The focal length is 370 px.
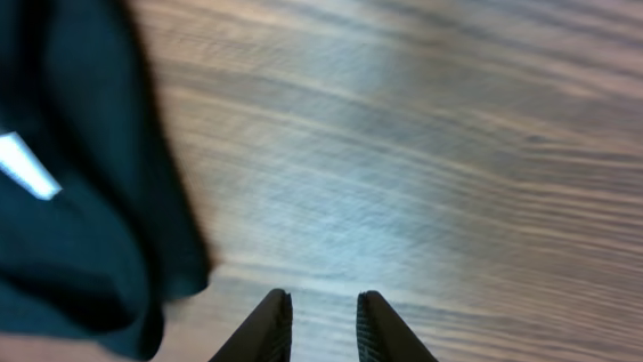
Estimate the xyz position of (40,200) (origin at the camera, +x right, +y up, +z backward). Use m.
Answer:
(-0.146, -0.010, -0.191)

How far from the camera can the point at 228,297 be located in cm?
21.5

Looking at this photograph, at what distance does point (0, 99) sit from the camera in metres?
0.160

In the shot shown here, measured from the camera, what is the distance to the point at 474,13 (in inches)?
4.99

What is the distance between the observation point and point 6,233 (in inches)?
8.20

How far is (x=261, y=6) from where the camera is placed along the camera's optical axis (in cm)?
14.1

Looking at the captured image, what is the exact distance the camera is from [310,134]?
0.160 m

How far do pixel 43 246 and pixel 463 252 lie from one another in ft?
0.743

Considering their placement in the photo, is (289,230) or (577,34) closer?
(577,34)

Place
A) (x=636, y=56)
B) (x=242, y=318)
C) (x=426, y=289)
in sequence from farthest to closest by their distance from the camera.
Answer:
(x=242, y=318) → (x=426, y=289) → (x=636, y=56)

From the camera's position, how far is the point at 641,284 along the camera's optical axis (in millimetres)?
157

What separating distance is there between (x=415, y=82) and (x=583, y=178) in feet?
0.249

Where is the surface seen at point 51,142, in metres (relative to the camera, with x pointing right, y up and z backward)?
(-0.127, 0.018, -0.173)

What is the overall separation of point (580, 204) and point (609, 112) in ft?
0.125

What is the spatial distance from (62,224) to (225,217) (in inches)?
3.60

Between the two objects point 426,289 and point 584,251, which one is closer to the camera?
point 584,251

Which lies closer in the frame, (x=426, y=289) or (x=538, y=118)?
(x=538, y=118)

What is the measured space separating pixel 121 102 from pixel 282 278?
0.116 m

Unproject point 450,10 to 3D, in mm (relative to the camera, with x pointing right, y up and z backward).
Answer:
(45, 60, -128)

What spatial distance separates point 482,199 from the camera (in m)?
0.156

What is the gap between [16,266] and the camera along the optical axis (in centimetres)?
21.7

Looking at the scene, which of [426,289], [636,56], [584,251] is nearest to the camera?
[636,56]

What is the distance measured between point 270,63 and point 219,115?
3.5 cm
